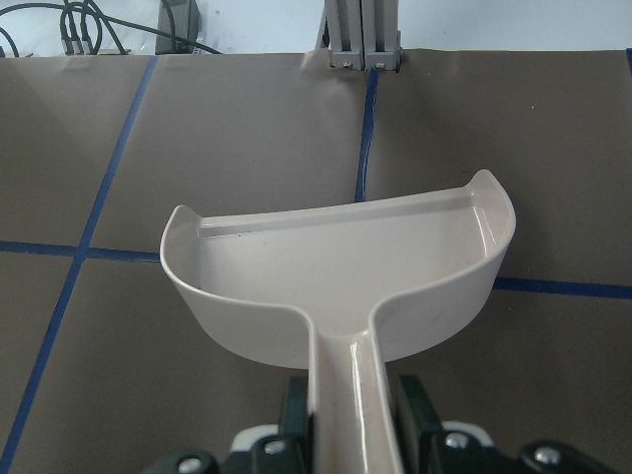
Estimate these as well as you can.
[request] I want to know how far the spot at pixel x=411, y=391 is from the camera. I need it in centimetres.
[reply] 14.3
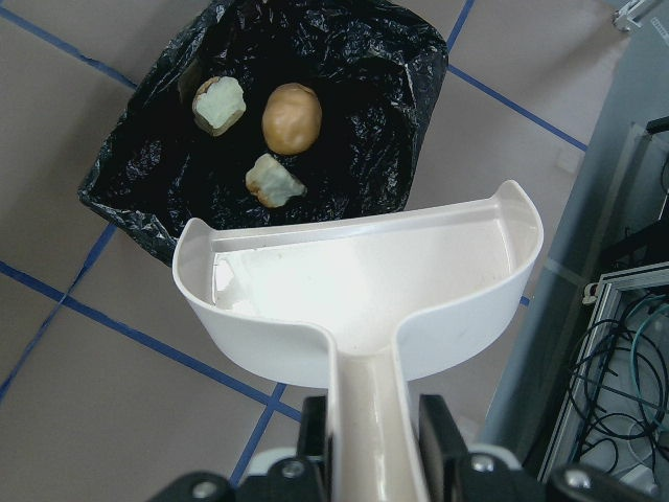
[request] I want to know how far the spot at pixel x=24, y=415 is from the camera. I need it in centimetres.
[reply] 46.5
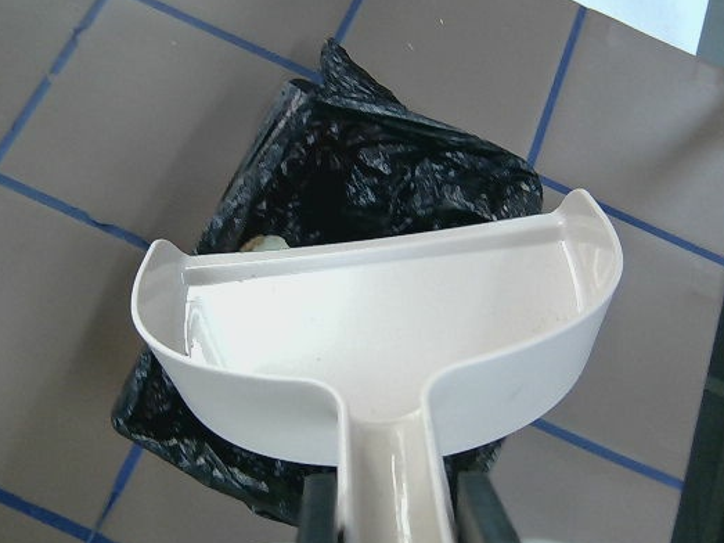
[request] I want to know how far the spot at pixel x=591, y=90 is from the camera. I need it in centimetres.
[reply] 73.1
